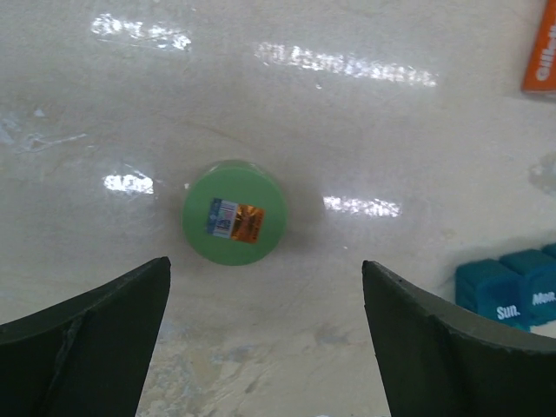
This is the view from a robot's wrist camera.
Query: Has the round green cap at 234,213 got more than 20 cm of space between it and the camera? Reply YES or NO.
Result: NO
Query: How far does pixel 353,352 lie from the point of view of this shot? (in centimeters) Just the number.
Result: 21.7
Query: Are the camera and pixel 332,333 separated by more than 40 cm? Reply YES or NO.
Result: NO
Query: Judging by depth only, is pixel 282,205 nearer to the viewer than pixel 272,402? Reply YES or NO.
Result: YES
